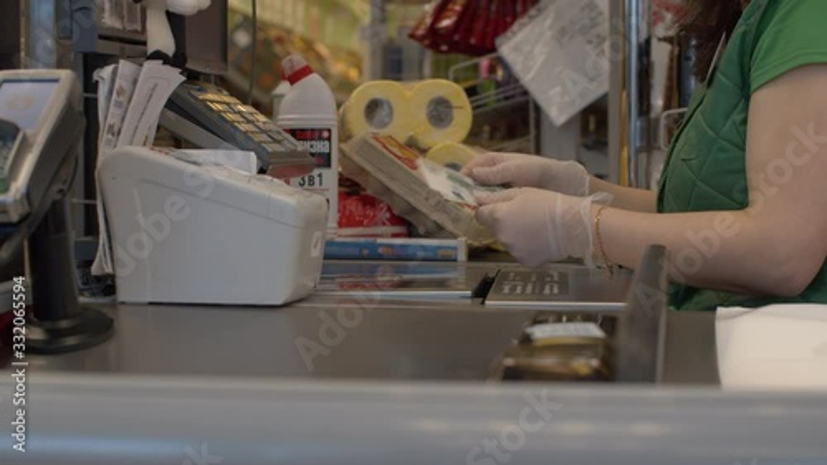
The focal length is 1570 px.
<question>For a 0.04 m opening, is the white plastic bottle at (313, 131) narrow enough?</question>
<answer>No.</answer>
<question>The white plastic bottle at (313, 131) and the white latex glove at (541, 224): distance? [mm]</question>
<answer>415 mm.</answer>
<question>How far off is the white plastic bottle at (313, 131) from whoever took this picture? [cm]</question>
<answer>190.2 cm.</answer>
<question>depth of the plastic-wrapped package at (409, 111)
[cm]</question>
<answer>235.3 cm.</answer>
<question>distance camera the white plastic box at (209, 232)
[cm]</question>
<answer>144.8 cm.</answer>
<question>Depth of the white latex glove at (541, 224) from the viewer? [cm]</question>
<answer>159.1 cm.</answer>
